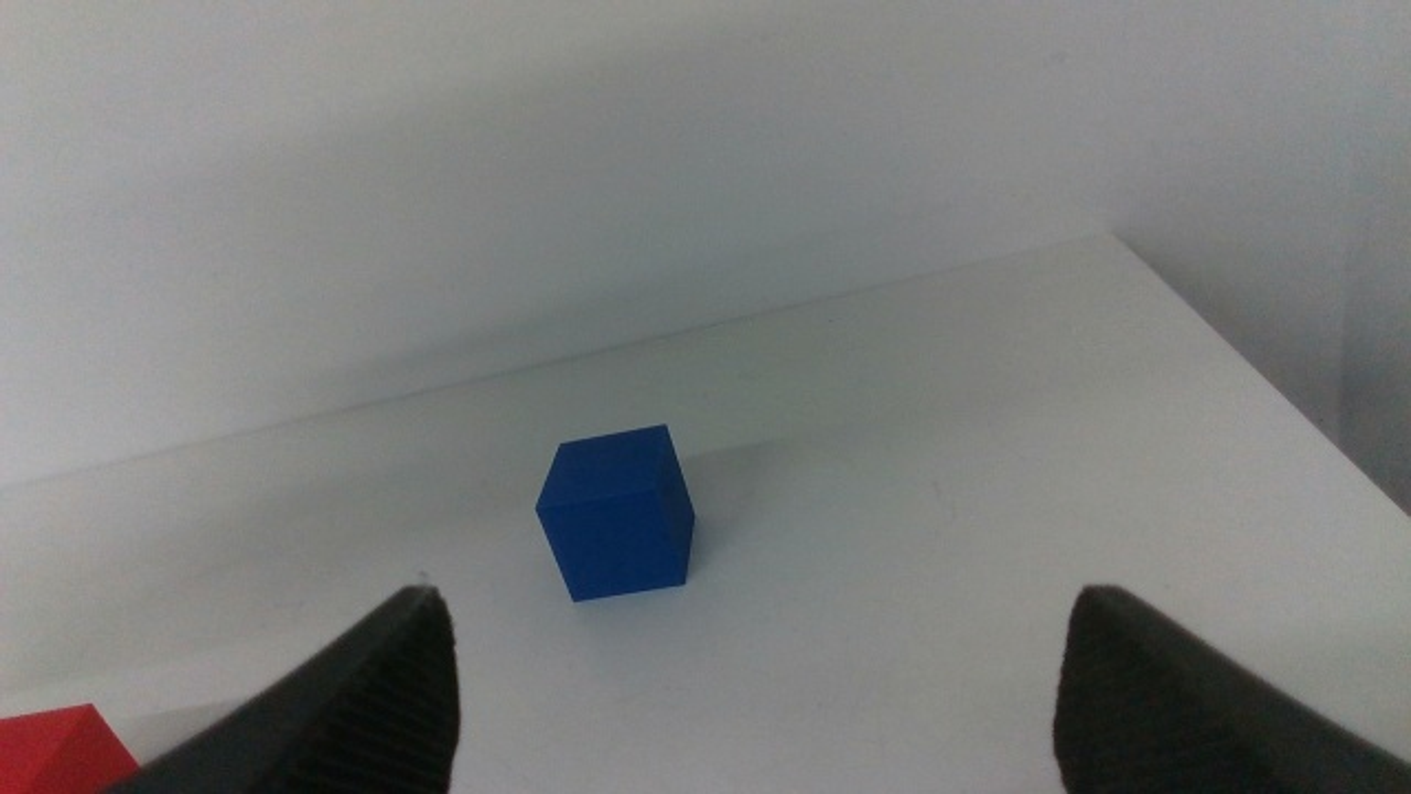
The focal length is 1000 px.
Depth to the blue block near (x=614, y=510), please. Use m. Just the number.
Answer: 0.399
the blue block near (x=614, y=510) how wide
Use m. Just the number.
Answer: 0.064
